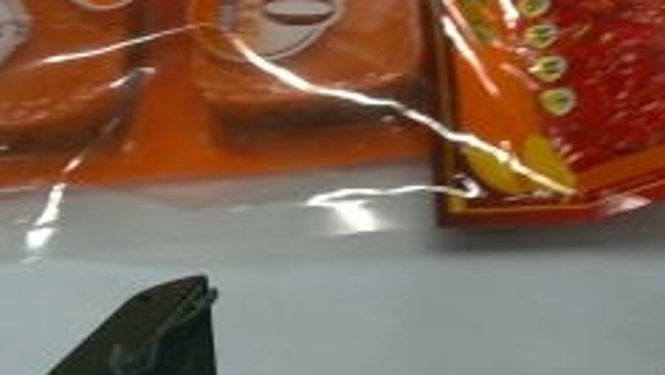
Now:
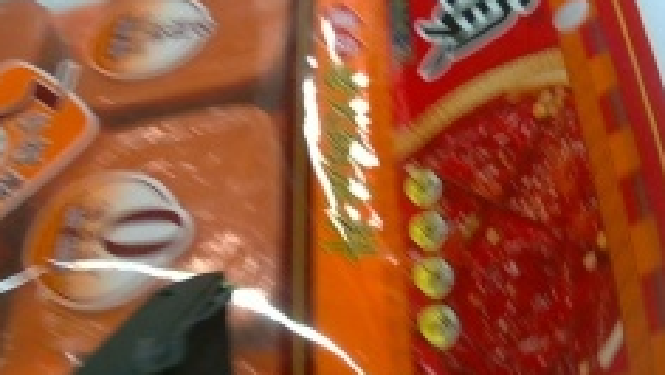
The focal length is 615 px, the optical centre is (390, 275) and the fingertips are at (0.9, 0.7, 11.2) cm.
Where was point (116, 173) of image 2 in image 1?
out of view
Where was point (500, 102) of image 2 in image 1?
out of view
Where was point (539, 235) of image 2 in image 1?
[654, 35]
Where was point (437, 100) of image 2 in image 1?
out of view
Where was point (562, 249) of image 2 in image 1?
out of view
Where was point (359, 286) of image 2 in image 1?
[486, 66]
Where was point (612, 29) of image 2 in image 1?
out of view
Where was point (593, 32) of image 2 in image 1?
out of view
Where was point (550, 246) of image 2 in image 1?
out of view
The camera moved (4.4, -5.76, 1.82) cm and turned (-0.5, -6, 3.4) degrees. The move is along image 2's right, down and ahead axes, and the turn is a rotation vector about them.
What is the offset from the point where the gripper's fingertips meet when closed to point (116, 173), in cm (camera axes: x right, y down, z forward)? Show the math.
In image 1: out of view, so can't triangulate
Depth by eye ≈ 15.6 cm
Right of the camera = (x − centre x) × depth ÷ focal length = (116 − 390) × 15.6 ÷ 615 = -7.0 cm
Down from the camera = (y − centre y) × depth ÷ focal length = (173 − 275) × 15.6 ÷ 615 = -2.6 cm
From the fingertips = (right, down, depth) − fingertips = (-7.0, -2.6, 15.6) − (0.9, 0.7, 11.2) = (-7.9, -3.3, 4.4) cm
If I closed now, would that point be between the fingertips? no
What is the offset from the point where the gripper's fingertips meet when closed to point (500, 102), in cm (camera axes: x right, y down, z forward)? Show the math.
In image 1: out of view, so can't triangulate
Depth by eye ≈ 13.3 cm
Right of the camera = (x − centre x) × depth ÷ focal length = (500 − 390) × 13.3 ÷ 615 = 2.4 cm
Down from the camera = (y − centre y) × depth ÷ focal length = (102 − 275) × 13.3 ÷ 615 = -3.7 cm
From the fingertips = (right, down, depth) − fingertips = (2.4, -3.7, 13.3) − (0.9, 0.7, 11.2) = (1.5, -4.4, 2.1) cm
If I closed now, would that point be between the fingertips? no
